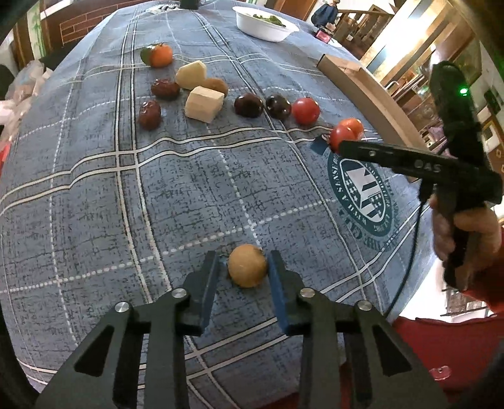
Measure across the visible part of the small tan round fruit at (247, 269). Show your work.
Physical span ≈ 2.8 cm
Endpoints: (247, 243), (247, 288)
Span in the image = 288 - 243 = 45 px
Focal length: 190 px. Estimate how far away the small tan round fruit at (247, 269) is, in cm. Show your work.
Distance = focal length × physical span / span in the image = 190 × 2.8 / 45 = 11.8 cm
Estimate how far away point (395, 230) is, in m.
0.191
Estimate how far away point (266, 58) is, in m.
0.241
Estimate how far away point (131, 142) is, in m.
0.138
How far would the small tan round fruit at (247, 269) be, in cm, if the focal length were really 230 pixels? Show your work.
Distance = focal length × physical span / span in the image = 230 × 2.8 / 45 = 14.3 cm
